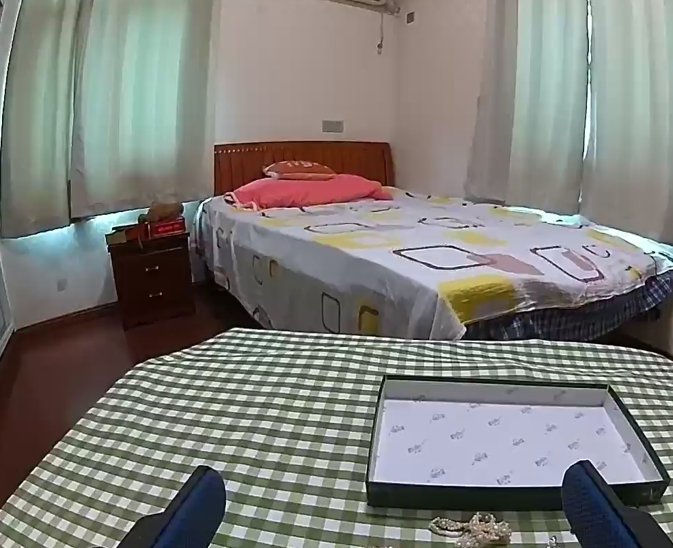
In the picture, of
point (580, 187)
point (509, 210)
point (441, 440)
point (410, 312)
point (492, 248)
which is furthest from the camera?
point (509, 210)

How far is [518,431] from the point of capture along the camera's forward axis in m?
0.465

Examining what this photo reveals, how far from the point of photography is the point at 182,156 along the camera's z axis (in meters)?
2.415

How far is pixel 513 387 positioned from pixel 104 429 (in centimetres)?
57.9

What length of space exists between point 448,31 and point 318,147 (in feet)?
4.140

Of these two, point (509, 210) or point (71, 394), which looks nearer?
point (71, 394)

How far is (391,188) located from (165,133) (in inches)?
64.62

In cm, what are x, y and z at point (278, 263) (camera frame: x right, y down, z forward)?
(-20.4, -3.9, 146.7)

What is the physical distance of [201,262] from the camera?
8.474ft

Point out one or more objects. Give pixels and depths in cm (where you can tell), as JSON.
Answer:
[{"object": "nightstand", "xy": [152, 278], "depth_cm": 220.0}, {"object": "empty dark-edged tray", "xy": [515, 499], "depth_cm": 33.3}, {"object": "pearl strand", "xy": [474, 531]}, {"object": "bed", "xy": [423, 258], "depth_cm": 106.0}, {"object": "green checked table", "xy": [265, 442], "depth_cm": 47.3}]

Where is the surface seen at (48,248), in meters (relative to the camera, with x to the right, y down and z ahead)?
(-1.765, -0.248, 2.126)

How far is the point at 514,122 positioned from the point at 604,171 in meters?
0.602

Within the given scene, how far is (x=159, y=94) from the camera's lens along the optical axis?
2.265m

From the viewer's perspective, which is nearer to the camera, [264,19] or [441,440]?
[441,440]

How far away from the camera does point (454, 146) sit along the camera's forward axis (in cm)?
268.4

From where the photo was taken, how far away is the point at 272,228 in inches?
63.11

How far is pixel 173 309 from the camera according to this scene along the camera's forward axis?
2.301 meters

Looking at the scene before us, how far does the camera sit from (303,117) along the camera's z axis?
2.895 m
